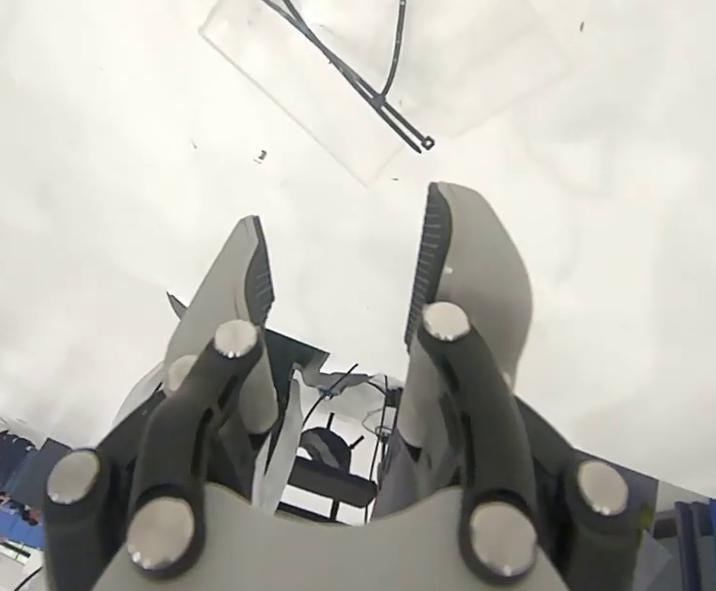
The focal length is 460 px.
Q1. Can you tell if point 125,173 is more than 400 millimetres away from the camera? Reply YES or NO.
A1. NO

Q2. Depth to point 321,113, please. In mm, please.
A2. 217 millimetres from the camera.

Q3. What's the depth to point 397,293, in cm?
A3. Somewhere near 32.0 centimetres.

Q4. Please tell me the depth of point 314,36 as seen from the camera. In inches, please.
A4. 7.3 inches.

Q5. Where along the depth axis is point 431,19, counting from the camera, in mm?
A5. Estimated at 168 millimetres.

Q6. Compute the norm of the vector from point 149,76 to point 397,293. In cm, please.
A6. I get 20.4 centimetres.

